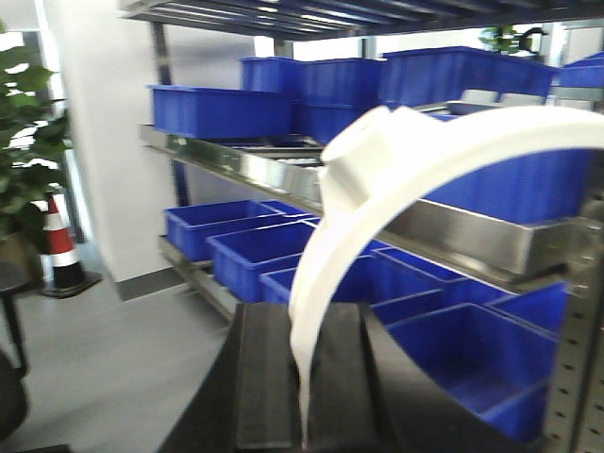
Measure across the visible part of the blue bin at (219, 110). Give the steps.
Actual span: about 15.6 cm
Edges: (217, 137), (221, 90)
Span in pixels = sqrt((221 - 217)^2 + (137 - 90)^2) = 47 px
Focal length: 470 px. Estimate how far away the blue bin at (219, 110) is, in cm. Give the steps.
Distance = focal length * actual span / span in pixels = 470 * 15.6 / 47 = 156.0 cm
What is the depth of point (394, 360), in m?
0.088
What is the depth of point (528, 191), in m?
0.762
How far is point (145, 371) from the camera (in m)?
2.043
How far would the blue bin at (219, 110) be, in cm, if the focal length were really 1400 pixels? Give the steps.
Distance = focal length * actual span / span in pixels = 1400 * 15.6 / 47 = 464.7 cm
